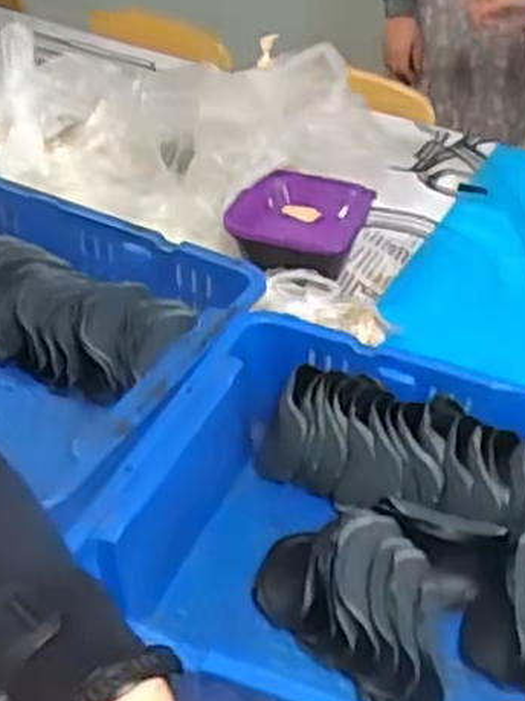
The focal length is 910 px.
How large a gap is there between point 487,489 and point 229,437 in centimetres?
29.3

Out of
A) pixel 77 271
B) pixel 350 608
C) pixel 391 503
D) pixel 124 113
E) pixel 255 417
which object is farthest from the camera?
pixel 124 113

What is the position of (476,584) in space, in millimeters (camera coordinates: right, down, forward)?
(223, 244, 922)

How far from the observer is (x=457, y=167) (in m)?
1.638

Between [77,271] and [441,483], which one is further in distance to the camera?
[77,271]

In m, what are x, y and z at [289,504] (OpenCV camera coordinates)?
(0.031, 0.176, 1.034)

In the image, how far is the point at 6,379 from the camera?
1203mm

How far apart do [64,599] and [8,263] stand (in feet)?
2.835

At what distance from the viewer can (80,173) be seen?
147.3 cm

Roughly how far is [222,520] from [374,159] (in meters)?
0.756

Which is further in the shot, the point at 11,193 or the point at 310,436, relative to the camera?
the point at 11,193

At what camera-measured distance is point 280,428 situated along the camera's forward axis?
40.66 inches

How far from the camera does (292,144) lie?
136.5cm

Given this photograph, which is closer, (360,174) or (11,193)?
(11,193)

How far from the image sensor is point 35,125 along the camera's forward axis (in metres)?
1.592

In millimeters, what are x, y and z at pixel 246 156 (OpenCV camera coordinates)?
(-20, -281, 1354)

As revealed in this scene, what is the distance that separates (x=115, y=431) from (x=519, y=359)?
67.4 centimetres

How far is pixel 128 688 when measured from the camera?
1.337 ft

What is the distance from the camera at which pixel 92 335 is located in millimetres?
1147

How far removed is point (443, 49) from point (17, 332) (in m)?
1.200

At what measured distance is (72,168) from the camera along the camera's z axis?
1.470 meters

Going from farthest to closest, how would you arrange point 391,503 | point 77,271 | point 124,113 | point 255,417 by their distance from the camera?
point 124,113 → point 77,271 → point 255,417 → point 391,503

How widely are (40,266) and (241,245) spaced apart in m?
0.275
